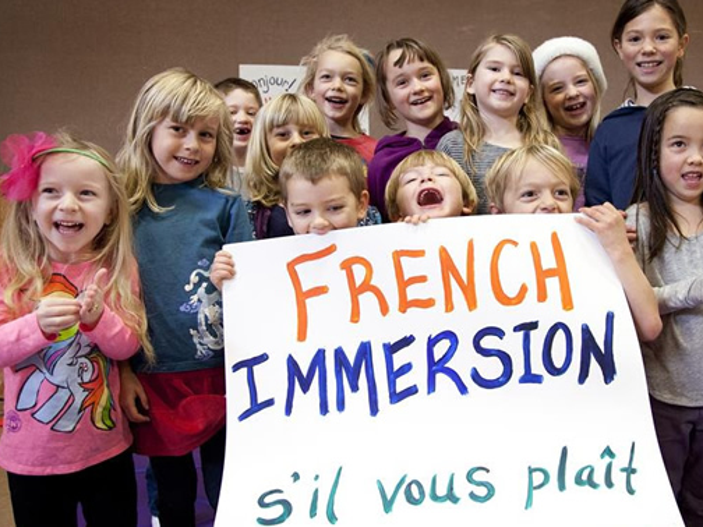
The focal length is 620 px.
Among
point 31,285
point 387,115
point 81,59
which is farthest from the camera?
point 81,59

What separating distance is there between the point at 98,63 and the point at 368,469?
2948 millimetres

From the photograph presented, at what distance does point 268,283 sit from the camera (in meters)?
1.18

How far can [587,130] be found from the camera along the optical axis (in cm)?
191

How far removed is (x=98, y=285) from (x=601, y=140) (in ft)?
4.15

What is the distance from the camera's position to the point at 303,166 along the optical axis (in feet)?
4.20

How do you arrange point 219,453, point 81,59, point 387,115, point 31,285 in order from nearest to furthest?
point 31,285, point 219,453, point 387,115, point 81,59

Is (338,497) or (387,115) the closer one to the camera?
(338,497)

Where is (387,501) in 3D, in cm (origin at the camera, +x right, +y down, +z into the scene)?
(6, 40, 103)

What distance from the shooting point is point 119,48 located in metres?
3.28

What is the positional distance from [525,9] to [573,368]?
9.78 ft

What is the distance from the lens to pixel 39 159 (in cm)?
121

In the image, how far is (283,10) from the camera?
11.1ft

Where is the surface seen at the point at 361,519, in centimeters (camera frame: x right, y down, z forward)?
(2, 42, 102)

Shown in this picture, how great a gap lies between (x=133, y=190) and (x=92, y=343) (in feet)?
1.15

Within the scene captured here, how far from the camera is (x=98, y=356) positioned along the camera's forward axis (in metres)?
1.22

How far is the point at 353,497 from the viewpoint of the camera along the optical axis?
104cm

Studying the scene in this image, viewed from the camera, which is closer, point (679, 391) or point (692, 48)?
point (679, 391)

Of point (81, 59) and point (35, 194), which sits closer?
point (35, 194)

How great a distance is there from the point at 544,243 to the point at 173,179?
809 mm

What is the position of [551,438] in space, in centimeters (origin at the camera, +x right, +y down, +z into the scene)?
(35, 31, 108)

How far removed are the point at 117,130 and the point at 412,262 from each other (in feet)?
8.53

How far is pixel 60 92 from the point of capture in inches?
129
